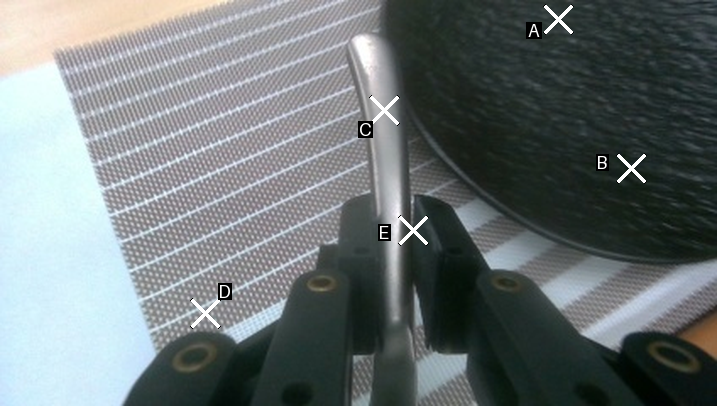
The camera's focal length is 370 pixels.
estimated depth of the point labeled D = 141 millimetres
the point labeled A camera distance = 185 millimetres
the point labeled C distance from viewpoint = 102 millimetres
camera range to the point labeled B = 159 millimetres
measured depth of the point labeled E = 94 millimetres
